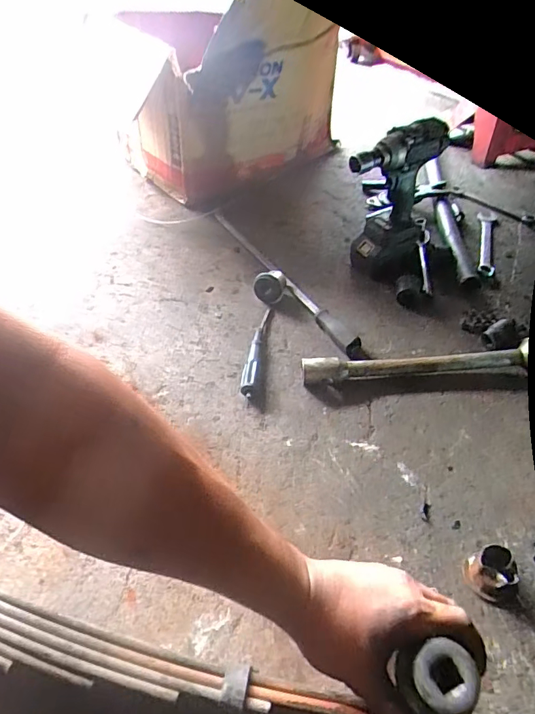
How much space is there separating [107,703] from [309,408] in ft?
1.346

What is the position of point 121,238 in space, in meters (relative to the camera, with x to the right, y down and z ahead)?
(-0.317, -0.258, 1.028)

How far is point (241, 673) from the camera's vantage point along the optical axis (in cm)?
40.5

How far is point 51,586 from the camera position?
1.744ft

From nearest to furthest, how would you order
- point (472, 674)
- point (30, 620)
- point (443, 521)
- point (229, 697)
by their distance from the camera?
point (472, 674) < point (229, 697) < point (30, 620) < point (443, 521)

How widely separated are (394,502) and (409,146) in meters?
0.546

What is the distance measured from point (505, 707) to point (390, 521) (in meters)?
0.197

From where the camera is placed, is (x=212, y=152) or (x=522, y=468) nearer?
(x=522, y=468)

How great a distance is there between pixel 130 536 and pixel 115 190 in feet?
3.825

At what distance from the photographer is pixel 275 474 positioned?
618 millimetres

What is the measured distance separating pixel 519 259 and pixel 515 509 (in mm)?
553

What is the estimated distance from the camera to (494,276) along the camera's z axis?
2.918 ft

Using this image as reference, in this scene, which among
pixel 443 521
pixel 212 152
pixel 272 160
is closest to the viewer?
pixel 443 521

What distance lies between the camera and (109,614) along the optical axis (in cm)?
50.9

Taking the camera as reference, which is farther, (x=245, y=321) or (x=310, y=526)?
(x=245, y=321)

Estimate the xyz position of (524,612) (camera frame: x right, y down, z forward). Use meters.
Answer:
(0.272, 0.270, 0.501)

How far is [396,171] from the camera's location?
792 millimetres

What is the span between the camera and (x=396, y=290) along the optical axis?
0.853 metres

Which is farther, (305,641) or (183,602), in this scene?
(183,602)

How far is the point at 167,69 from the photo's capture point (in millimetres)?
902

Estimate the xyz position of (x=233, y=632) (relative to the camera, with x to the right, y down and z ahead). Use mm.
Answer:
(-36, 287, 494)

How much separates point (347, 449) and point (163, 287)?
0.475 m

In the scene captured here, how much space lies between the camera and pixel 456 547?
54.7cm
